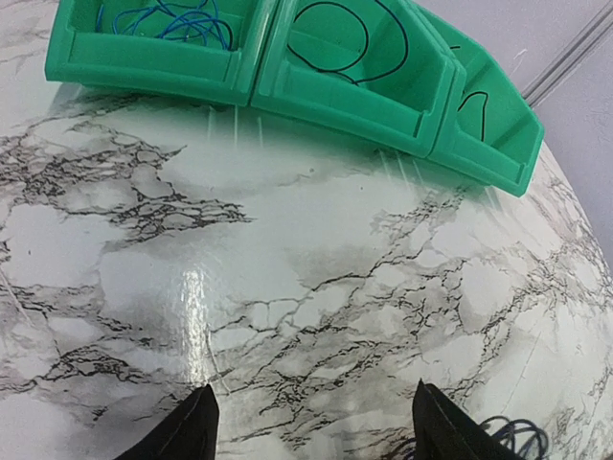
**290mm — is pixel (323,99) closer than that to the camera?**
Yes

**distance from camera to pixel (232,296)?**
138mm

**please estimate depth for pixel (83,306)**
109mm

